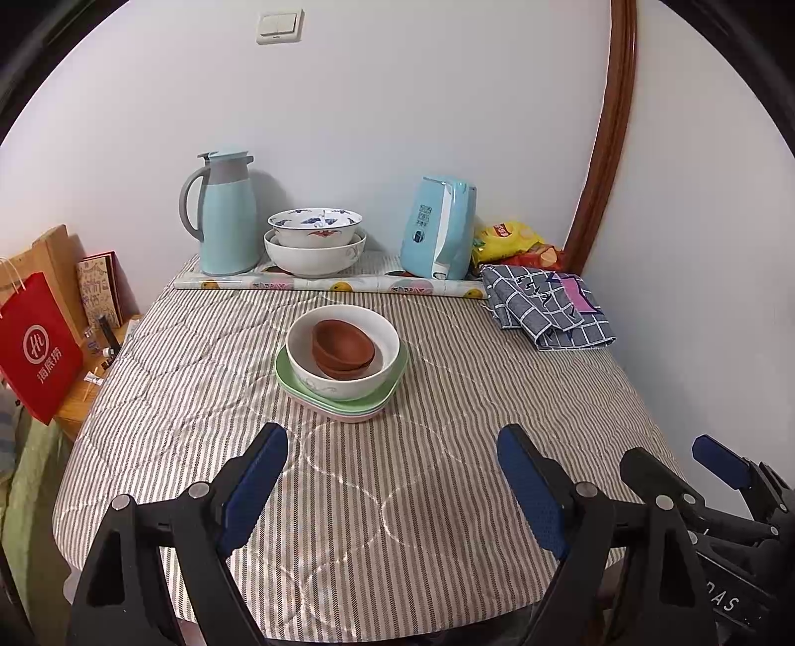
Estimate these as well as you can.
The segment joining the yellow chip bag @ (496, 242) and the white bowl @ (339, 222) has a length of 340 mm.
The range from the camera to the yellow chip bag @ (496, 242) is 616 mm.
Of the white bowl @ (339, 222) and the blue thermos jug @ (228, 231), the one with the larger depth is the white bowl.
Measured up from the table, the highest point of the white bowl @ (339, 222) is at 111 mm.
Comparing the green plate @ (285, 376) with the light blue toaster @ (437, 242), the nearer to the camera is the green plate.
